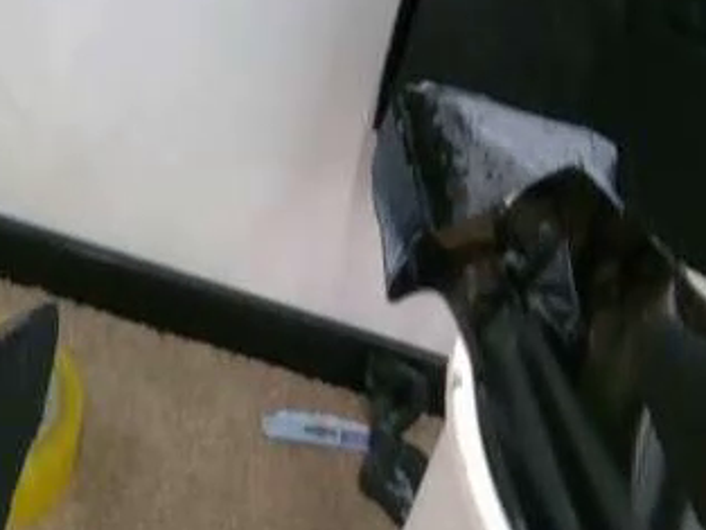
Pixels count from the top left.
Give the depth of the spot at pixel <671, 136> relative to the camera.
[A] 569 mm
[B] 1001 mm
[A] 569 mm
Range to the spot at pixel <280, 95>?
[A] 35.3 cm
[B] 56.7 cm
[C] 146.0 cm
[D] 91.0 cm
[B] 56.7 cm
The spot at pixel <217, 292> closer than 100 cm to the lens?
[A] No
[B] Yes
[B] Yes
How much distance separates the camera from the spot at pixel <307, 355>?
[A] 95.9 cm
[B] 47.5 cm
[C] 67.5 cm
[C] 67.5 cm
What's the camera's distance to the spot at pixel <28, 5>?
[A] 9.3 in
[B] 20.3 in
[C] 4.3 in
[B] 20.3 in
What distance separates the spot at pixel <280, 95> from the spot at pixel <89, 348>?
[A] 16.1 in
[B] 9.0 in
[B] 9.0 in
